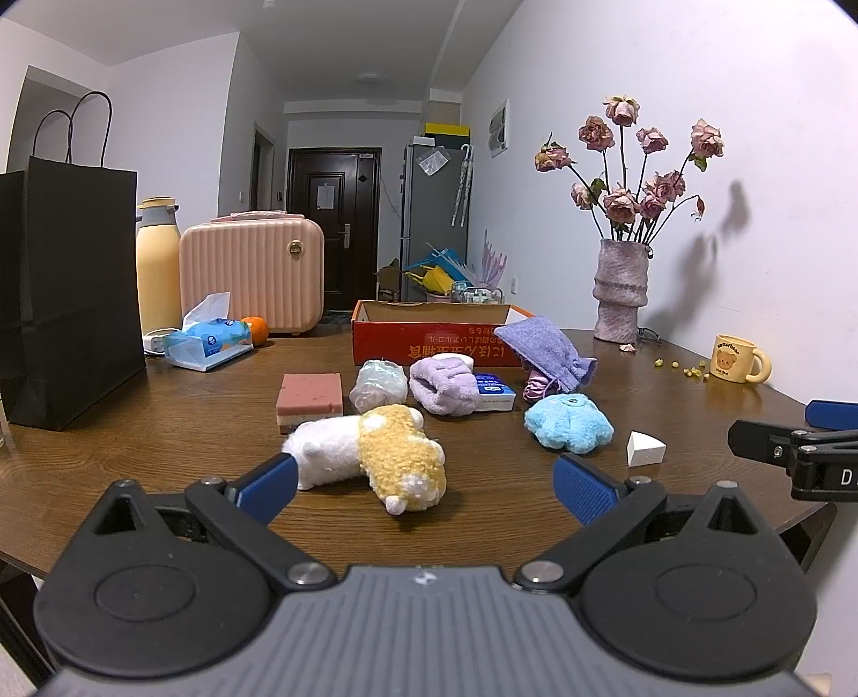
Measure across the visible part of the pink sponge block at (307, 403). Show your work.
Actual size ≈ 7.0 cm
Edge pixels: (276, 403), (342, 403)
Size in the image = 342 - 276 = 66 px
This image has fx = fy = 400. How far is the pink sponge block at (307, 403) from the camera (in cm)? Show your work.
Depth = focal length · actual size / size in the image = 400 · 7.0 / 66 = 42.4 cm
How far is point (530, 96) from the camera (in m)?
1.817
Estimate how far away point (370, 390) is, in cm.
43.0
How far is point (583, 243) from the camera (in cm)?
145.6
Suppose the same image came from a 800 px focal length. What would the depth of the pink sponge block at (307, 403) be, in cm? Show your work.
Depth = focal length · actual size / size in the image = 800 · 7.0 / 66 = 84.8 cm
